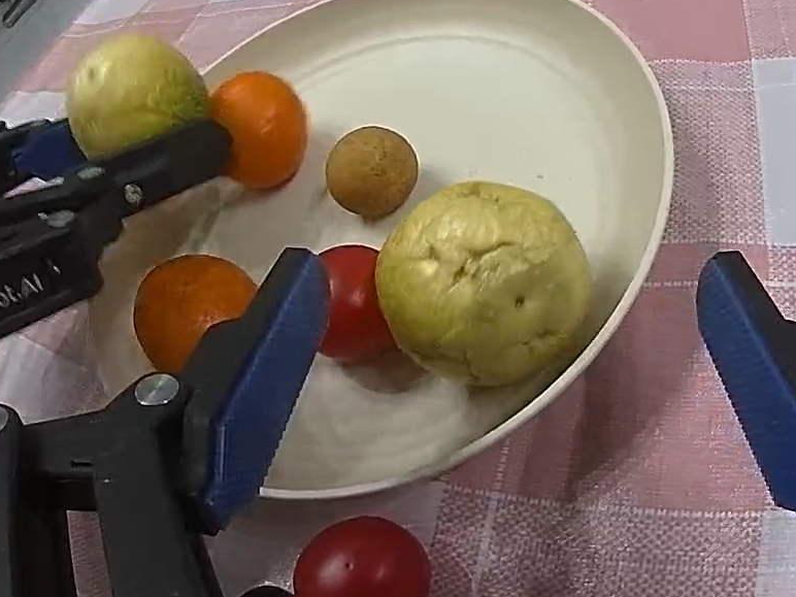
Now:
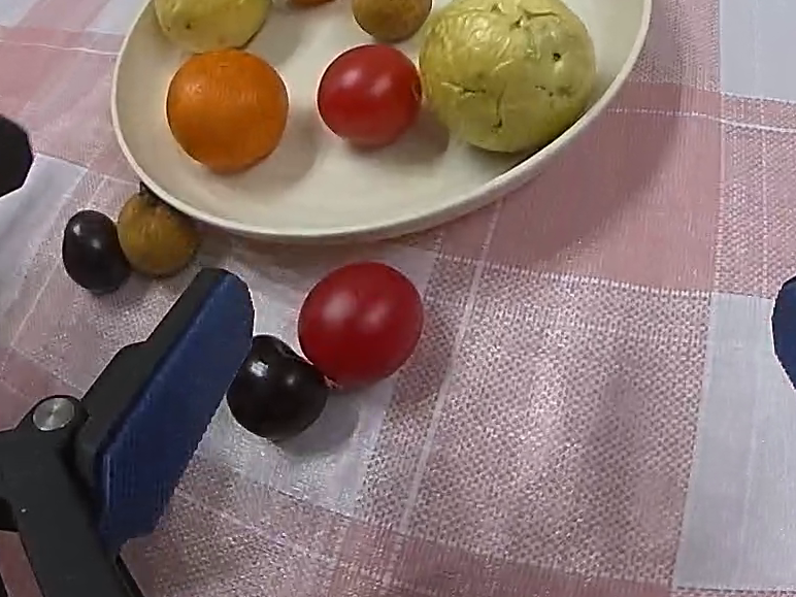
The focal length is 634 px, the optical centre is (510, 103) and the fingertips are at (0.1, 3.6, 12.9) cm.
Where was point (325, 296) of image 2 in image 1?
[319, 557]
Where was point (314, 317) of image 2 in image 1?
[310, 579]
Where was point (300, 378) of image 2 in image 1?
out of view
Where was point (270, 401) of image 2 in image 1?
out of view
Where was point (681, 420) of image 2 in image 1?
out of view
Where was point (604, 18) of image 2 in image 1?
[621, 164]
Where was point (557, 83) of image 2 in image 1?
[530, 329]
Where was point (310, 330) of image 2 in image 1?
[307, 592]
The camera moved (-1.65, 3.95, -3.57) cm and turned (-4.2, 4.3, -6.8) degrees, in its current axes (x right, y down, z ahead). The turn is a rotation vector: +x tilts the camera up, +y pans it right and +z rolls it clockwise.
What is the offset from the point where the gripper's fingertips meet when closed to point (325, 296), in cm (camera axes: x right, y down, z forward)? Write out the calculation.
Match in image 1: (319, 557)
Lens distortion: too large to triangulate
Depth by eye ≈ 14.4 cm
Right of the camera ≈ -4.5 cm
Down from the camera ≈ 4.7 cm
From the fingertips = (right, down, depth) − fingertips = (-4.5, 4.7, 14.4) − (0.1, 3.6, 12.9) = (-4.6, 1.1, 1.5) cm
Would closing now pinch that exact spot? maybe
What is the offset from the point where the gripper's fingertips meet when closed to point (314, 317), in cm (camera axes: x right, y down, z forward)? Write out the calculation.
Match in image 1: (310, 579)
Lens distortion: too large to triangulate
Depth by eye ≈ 14.2 cm
Right of the camera ≈ -4.7 cm
Down from the camera ≈ 5.2 cm
From the fingertips = (right, down, depth) − fingertips = (-4.7, 5.2, 14.2) − (0.1, 3.6, 12.9) = (-4.8, 1.6, 1.3) cm
Would closing now pinch that exact spot? no
